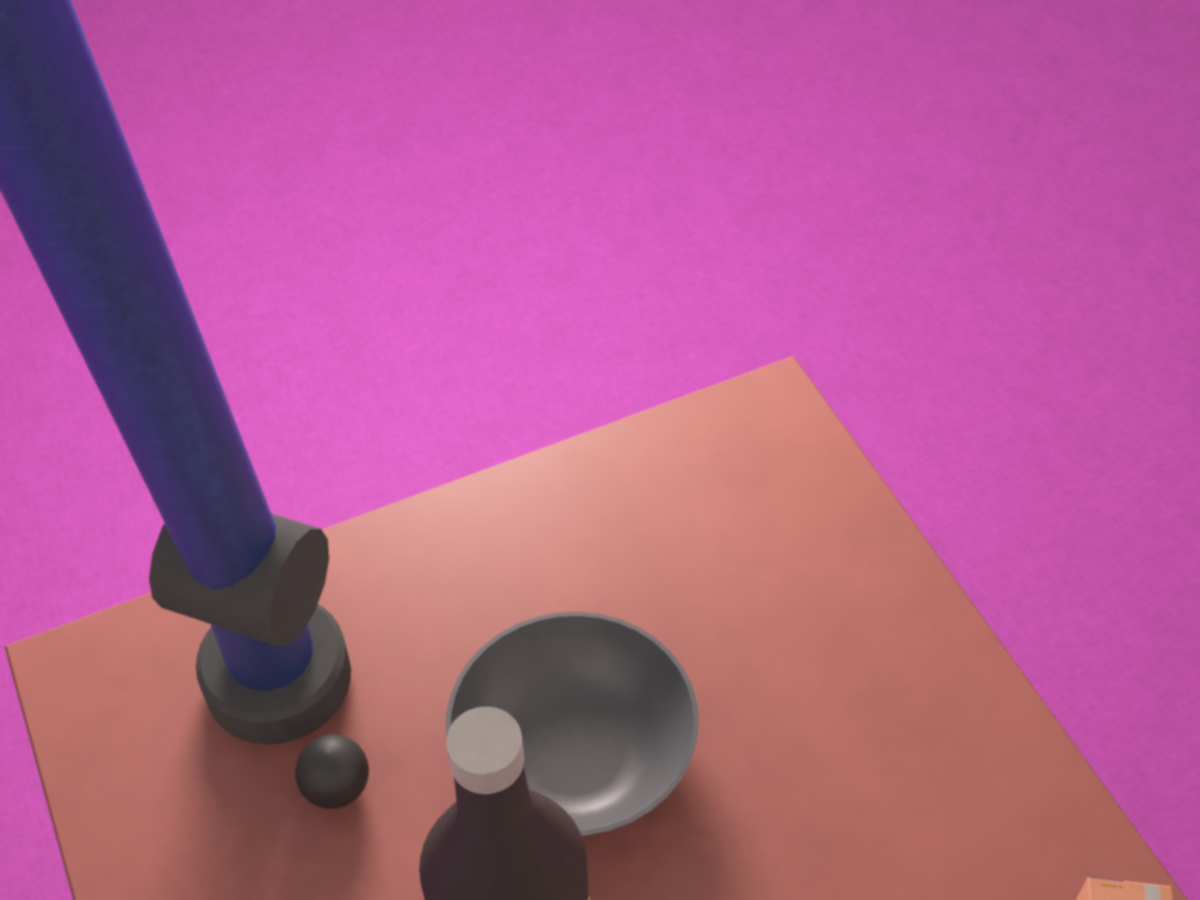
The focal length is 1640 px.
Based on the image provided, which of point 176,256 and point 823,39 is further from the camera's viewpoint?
point 823,39

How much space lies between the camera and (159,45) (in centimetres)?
261.6

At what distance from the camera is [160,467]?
0.791 m

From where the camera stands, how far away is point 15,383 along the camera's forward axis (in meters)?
2.172

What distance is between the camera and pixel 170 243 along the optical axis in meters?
2.333

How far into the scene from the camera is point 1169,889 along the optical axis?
737 mm

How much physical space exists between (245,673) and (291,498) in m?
1.100

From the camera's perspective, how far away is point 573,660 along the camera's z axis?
3.296 ft

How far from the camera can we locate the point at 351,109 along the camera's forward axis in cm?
250.9

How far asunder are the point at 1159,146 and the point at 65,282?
2.068 meters

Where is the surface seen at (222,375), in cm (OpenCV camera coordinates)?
(-50.1, -9.9, 217.4)

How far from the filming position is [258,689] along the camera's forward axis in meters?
0.974

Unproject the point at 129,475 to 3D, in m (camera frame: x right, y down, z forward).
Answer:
(-0.595, 0.032, 2.072)

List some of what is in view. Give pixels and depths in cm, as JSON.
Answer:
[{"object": "bowl", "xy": [588, 712], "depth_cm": 99.6}]

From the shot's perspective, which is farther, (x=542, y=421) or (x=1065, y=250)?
(x=1065, y=250)

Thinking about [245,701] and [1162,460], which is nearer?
[245,701]

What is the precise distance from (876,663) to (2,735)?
1.195 meters

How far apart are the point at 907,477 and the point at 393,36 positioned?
45.27 inches
